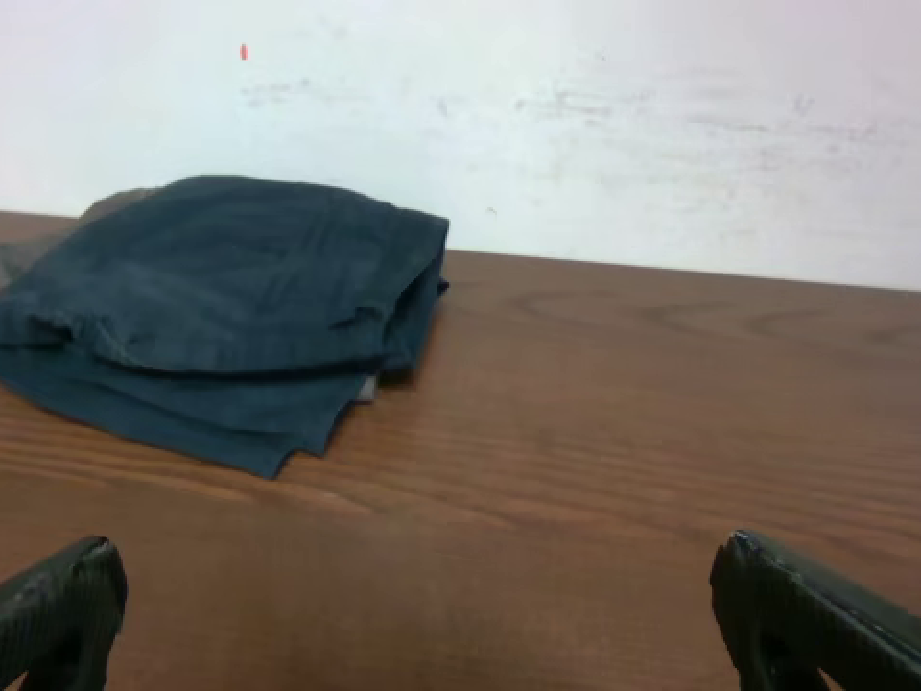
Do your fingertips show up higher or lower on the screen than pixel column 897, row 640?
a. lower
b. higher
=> b.
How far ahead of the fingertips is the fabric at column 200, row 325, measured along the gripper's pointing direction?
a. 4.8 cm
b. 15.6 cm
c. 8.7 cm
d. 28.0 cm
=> d.
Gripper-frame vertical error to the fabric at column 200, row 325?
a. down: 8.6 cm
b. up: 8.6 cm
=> a.
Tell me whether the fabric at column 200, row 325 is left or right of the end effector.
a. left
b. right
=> a.
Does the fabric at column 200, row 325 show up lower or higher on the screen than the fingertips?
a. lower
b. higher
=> b.
